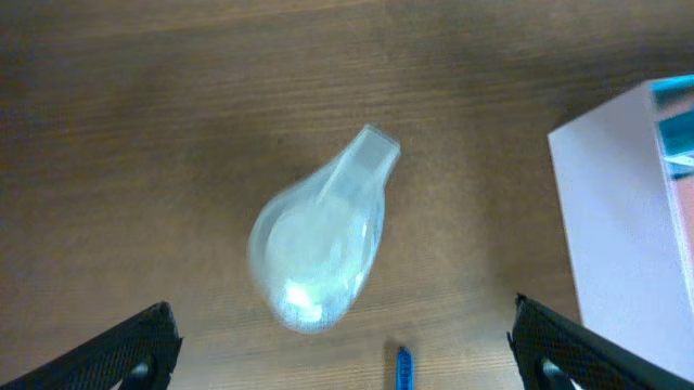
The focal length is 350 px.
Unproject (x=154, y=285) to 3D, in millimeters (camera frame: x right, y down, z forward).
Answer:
(-148, 69, 268)

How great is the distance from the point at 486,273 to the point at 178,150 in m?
0.257

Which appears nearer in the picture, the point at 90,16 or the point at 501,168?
the point at 501,168

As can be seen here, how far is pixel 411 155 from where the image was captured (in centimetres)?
27.3

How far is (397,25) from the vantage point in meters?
0.287

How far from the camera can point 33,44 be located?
11.71 inches

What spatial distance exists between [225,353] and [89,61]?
0.266 meters

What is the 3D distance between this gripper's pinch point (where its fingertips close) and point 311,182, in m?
0.040

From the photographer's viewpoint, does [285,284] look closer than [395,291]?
Yes

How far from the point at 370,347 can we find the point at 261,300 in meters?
0.087

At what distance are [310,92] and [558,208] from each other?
211mm

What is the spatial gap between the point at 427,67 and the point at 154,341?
0.265 m

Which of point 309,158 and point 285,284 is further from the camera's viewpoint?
point 309,158

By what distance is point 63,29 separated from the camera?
0.979ft

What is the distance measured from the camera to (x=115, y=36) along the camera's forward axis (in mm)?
296

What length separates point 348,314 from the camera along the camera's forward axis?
26.1 centimetres

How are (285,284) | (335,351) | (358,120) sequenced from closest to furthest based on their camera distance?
1. (285,284)
2. (335,351)
3. (358,120)

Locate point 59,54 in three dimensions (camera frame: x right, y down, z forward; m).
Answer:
(-0.245, -0.120, 0.296)

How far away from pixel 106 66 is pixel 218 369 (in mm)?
263

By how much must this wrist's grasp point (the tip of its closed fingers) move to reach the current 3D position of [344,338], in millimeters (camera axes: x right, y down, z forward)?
(-2, 71, 163)

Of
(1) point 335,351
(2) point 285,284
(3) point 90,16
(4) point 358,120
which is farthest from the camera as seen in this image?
(3) point 90,16

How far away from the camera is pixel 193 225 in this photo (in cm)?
27.3

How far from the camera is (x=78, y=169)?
282mm

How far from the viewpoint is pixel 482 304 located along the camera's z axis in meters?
0.258

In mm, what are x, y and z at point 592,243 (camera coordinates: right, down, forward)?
(162, 32, 231)

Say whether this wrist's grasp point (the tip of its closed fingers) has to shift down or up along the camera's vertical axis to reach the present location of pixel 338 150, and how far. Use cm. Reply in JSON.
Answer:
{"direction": "up", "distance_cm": 6.9}

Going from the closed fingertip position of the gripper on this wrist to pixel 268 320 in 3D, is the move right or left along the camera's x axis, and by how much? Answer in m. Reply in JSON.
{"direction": "left", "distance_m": 0.058}
